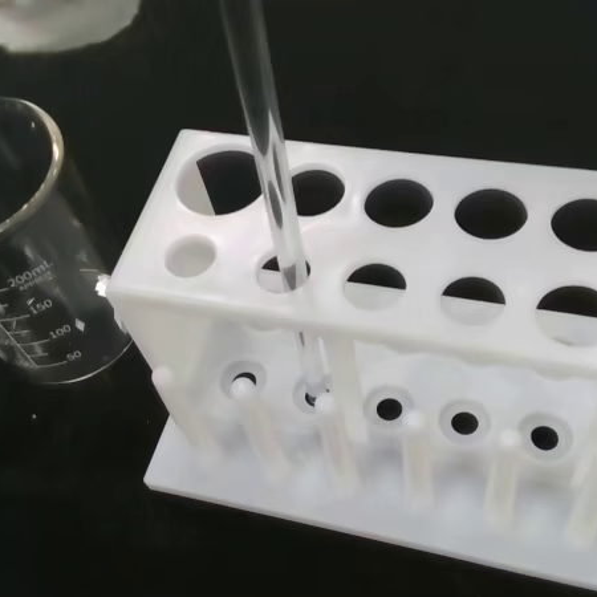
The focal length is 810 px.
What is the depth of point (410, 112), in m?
0.394
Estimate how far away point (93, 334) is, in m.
0.322
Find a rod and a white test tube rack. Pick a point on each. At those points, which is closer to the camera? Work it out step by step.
Rod: at (243, 20), depth: about 16.1 cm
White test tube rack: at (479, 411), depth: about 30.2 cm
Compare the depths: 16.1 < 30.2
Closer: rod
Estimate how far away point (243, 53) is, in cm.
16.7
